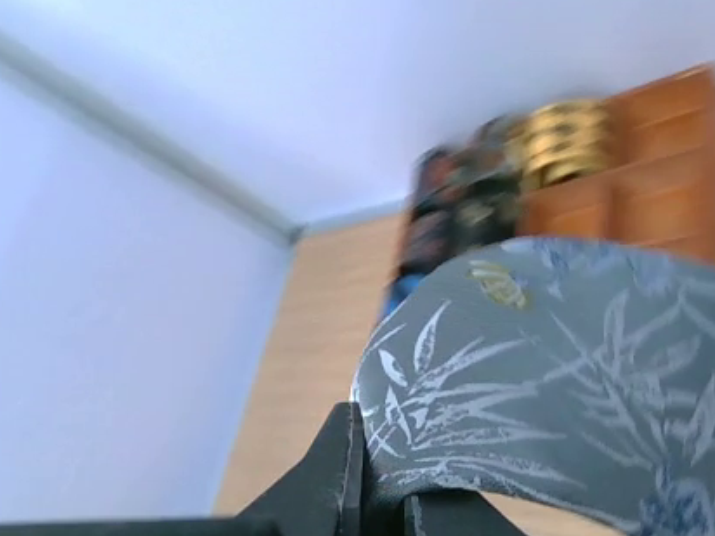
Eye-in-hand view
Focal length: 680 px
The spot at pixel (87,54) lies at roughly 84.8 centimetres from the camera.
The depth at the spot at pixel (341,460) is 9.9 centimetres.
Of the spot at pixel (577,215) and the spot at pixel (212,410), the one nearer the lens is the spot at pixel (577,215).
The image puts the spot at pixel (655,156) at a depth of 62.0 centimetres.
From where the picture was taken, the spot at pixel (44,439) is about 84.0 centimetres away.
